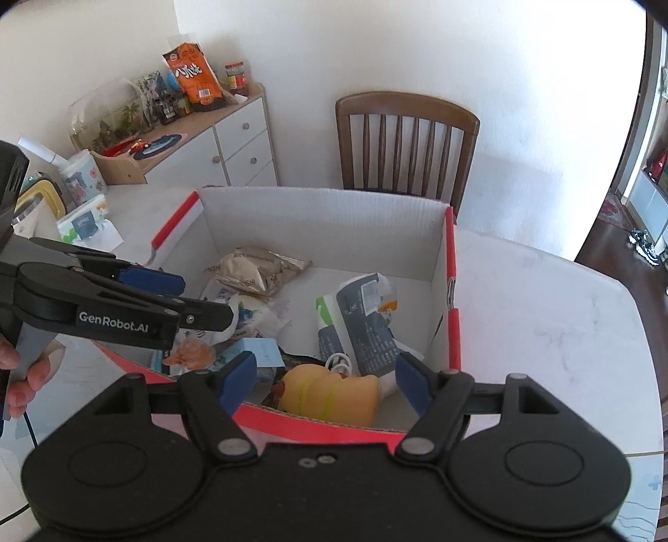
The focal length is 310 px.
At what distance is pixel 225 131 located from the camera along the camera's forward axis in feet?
2.724

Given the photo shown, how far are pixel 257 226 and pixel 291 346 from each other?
0.142 metres

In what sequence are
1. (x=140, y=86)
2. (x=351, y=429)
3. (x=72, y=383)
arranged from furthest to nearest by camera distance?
(x=140, y=86) → (x=72, y=383) → (x=351, y=429)

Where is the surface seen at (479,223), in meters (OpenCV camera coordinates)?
(0.579, -0.234, 1.070)

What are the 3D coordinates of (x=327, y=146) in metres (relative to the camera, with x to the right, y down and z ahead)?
(0.000, -0.507, 1.061)

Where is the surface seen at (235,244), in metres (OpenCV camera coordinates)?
(-0.115, -0.050, 0.376)

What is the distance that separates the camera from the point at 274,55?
83.7 centimetres

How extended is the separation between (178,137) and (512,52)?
97.8 centimetres

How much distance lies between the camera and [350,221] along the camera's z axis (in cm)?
31.3

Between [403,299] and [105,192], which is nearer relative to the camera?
[403,299]

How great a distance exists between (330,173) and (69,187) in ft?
2.976

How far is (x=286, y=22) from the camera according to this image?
2.400 ft

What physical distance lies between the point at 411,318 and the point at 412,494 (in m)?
0.285

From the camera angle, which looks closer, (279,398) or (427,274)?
(279,398)

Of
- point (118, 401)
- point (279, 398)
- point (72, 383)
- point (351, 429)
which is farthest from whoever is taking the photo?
point (72, 383)

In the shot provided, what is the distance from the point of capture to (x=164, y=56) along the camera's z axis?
70.7cm

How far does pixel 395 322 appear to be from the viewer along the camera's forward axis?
0.317 metres

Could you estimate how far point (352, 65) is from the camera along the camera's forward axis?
0.801 meters

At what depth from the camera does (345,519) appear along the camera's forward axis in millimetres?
39

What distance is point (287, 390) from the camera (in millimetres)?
210

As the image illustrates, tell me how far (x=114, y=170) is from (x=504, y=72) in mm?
1099

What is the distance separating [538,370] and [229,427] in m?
0.319

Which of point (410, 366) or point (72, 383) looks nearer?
point (410, 366)
